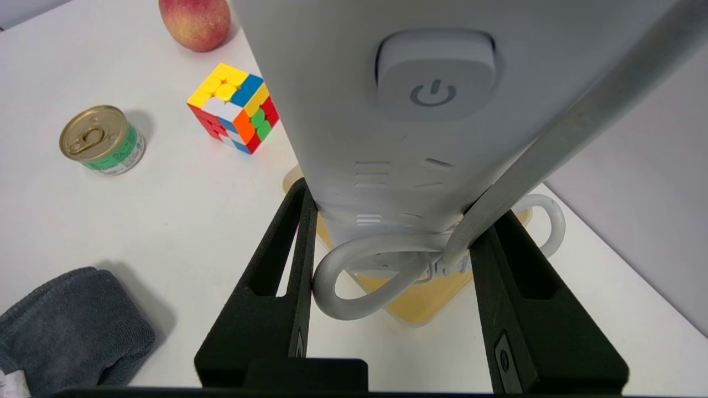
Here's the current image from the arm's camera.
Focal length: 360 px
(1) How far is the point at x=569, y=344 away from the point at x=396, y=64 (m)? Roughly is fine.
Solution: roughly 0.07 meters
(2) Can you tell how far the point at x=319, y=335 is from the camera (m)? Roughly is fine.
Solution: Estimated at 0.29 meters.
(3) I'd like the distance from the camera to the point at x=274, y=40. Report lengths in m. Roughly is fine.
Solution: Roughly 0.06 meters.
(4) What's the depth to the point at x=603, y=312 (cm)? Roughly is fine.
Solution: Maybe 27 centimeters.
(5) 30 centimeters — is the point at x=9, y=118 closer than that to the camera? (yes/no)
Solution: no
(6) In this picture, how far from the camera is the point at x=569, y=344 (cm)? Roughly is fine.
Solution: Somewhere near 7 centimeters.
